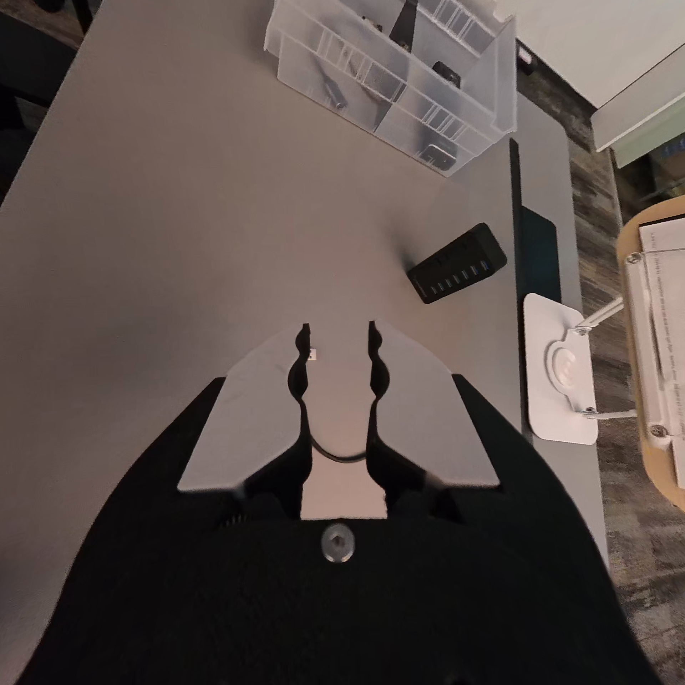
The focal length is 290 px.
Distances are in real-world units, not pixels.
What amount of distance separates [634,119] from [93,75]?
3.596 metres

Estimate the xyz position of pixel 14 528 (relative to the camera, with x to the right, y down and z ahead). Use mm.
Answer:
(-216, 123, 189)

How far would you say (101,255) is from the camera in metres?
0.238

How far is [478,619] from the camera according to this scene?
0.042 metres

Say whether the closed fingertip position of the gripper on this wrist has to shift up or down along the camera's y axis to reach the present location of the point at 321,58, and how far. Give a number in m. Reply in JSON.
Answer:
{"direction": "up", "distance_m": 0.295}

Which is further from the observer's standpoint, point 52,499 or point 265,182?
point 265,182

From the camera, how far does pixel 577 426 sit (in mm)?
449

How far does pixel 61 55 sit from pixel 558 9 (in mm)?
3146

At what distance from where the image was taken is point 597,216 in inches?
89.07

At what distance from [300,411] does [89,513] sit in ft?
0.766

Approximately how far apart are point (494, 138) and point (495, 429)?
42.7 cm

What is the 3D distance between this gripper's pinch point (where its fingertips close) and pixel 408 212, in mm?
314

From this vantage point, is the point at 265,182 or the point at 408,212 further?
the point at 408,212

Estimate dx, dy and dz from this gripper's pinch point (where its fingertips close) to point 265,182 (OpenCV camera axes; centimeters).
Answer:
(-8.2, -16.6, 16.7)

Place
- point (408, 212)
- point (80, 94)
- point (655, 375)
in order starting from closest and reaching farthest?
point (80, 94)
point (655, 375)
point (408, 212)

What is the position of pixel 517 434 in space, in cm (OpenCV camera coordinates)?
(4.5, 2.4, 7.4)

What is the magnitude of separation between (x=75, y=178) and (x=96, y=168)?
0.019 m

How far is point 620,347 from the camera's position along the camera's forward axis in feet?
6.553

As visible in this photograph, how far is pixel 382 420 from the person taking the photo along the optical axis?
0.079 meters

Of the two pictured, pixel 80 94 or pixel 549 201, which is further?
pixel 549 201

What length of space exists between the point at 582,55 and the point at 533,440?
3348 mm

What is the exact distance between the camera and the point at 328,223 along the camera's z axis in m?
0.335

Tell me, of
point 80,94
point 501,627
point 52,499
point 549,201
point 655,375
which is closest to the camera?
point 501,627

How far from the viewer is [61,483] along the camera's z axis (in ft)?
0.665

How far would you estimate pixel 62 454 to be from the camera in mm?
206

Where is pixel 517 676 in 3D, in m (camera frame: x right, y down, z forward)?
(0.023, 0.043, 0.037)

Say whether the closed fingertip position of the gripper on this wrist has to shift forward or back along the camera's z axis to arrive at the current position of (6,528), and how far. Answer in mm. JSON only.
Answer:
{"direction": "forward", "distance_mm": 43}
